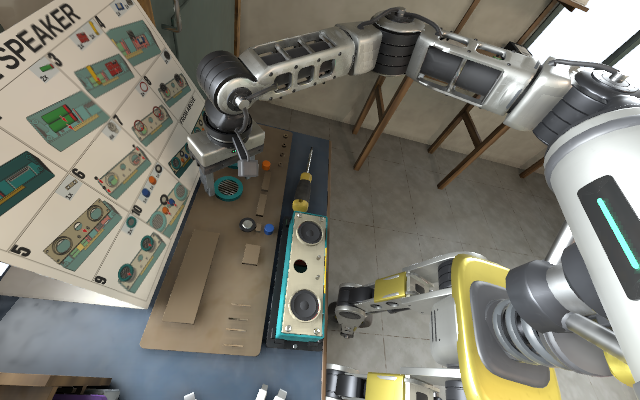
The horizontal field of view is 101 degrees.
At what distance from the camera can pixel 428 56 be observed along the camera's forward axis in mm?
420

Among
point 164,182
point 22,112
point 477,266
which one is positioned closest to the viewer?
point 22,112

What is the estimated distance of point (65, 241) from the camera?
0.989ft

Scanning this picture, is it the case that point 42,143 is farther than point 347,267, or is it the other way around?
point 347,267

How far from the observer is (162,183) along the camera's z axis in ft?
1.46

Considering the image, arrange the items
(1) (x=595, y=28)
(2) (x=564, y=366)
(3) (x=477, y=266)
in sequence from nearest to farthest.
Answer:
(2) (x=564, y=366) → (3) (x=477, y=266) → (1) (x=595, y=28)

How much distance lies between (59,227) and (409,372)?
647 mm

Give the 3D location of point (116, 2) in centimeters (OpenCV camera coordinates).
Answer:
(-30.4, -29.5, 39.8)

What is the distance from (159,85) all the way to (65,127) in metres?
0.19

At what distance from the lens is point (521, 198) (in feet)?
7.47

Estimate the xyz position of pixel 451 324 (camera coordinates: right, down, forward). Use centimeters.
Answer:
(24.2, 23.0, 49.1)

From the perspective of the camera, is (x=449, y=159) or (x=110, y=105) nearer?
(x=110, y=105)

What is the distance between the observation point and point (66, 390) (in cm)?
27.0

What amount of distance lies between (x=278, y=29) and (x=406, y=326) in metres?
1.86

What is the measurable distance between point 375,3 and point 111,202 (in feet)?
5.59

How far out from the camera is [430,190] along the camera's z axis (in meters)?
2.02

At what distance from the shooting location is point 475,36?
1621mm

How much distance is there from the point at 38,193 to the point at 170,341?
0.803 feet

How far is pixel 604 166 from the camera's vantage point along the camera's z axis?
270 mm

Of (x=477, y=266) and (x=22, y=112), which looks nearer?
(x=22, y=112)

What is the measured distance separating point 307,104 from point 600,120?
6.310 ft

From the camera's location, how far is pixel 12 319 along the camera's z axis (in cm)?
35.0

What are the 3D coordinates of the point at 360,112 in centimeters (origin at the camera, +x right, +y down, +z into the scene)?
(31.9, -68.9, 209.8)
